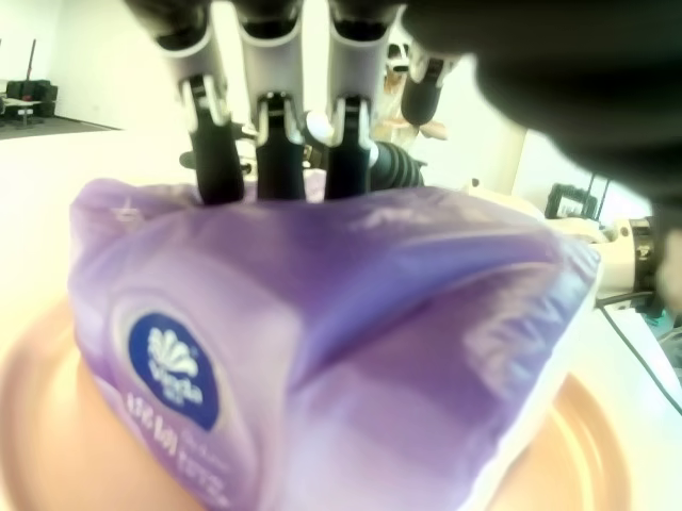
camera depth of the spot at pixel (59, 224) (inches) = 9
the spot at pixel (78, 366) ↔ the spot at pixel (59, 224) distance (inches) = 6
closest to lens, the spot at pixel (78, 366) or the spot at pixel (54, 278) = spot at pixel (78, 366)
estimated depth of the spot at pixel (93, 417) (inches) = 5
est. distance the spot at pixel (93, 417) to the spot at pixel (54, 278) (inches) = 4
